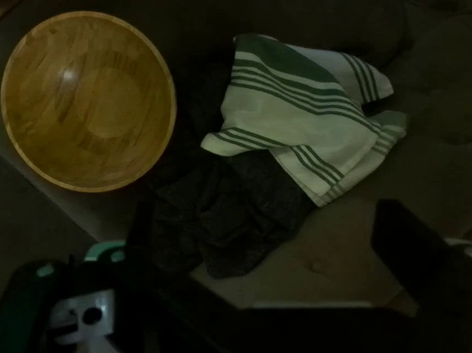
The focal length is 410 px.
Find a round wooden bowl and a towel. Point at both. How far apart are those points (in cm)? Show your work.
Round wooden bowl: at (89, 105), depth ≈ 75.8 cm
Towel: at (301, 89), depth ≈ 70.4 cm
Gap across the image ≈ 38.1 cm
Depth gap = 75.8 − 70.4 = 5.4 cm
Straight-line distance = √(gap across the image² + depth gap²) = √(38.1² + 5.4²) = 38.5 cm
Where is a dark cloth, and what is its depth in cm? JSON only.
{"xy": [234, 206], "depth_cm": 71.3}
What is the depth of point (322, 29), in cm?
77.7
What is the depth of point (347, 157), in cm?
68.7
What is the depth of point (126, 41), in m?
0.670
